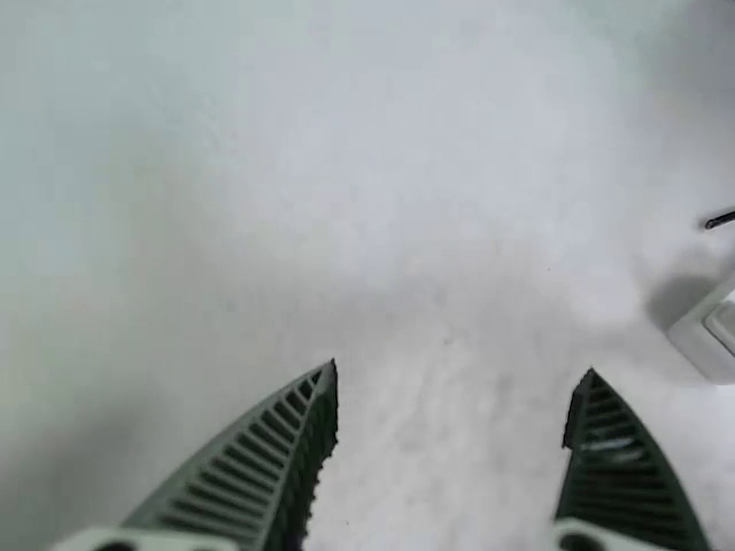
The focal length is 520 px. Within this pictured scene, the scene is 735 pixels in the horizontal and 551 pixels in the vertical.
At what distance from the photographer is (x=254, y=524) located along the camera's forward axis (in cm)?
8.3

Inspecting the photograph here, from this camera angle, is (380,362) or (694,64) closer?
(380,362)

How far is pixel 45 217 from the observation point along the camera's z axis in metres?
0.224

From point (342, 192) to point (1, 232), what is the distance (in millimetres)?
147

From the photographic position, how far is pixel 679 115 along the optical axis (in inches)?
10.17

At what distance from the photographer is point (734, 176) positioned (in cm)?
24.4

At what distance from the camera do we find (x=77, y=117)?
244 millimetres

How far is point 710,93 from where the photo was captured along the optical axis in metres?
0.265

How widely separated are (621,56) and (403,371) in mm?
206

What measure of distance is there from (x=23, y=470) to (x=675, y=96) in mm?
330

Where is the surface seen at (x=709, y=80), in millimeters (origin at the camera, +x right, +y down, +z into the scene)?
(177, -103, 269)

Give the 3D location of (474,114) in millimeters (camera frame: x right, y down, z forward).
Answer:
(52, -79, 251)

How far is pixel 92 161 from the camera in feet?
0.769

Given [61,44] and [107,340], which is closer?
[107,340]

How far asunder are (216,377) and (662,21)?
0.298 metres

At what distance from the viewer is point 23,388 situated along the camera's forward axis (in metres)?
0.194

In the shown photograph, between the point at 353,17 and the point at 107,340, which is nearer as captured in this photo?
the point at 107,340

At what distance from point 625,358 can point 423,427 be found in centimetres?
8.6

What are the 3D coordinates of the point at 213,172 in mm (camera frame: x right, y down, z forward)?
(-69, -48, 233)

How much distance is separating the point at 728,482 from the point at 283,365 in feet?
0.552

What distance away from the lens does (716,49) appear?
0.917 ft
